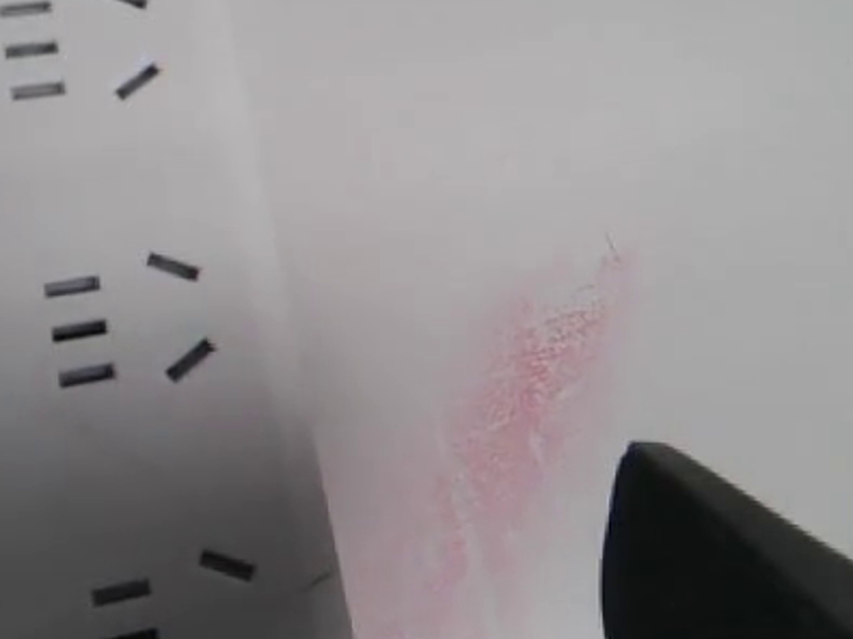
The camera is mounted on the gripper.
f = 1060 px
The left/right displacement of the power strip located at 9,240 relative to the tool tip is 38 mm left.
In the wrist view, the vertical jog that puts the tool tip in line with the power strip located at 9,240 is 26 mm up.
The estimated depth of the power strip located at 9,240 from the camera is 147 mm.
